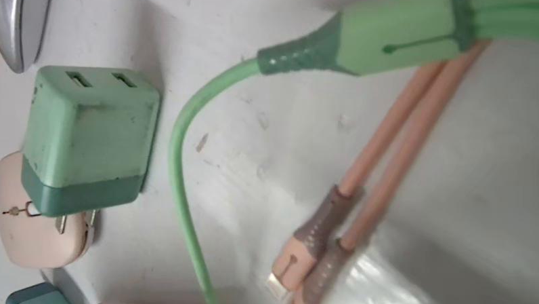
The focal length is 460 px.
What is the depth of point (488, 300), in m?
0.093
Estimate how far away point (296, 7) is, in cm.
12.1
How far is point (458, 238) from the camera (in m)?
0.096
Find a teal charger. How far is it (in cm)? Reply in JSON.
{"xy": [93, 118], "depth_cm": 15.4}
